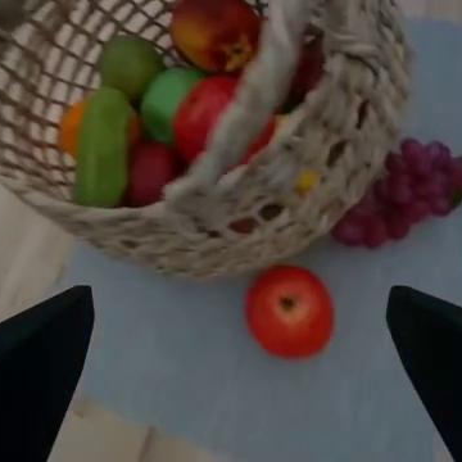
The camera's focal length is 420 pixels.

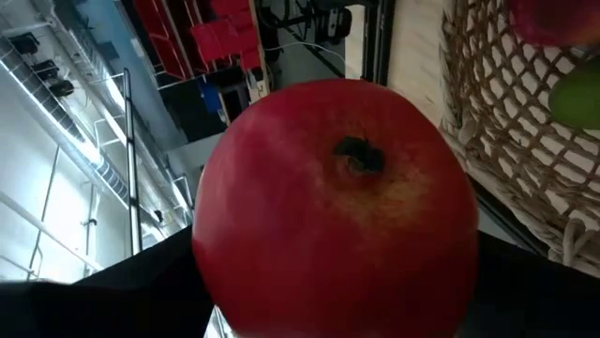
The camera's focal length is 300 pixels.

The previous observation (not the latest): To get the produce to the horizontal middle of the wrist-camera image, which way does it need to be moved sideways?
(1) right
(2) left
1
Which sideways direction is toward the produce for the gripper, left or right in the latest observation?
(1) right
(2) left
1
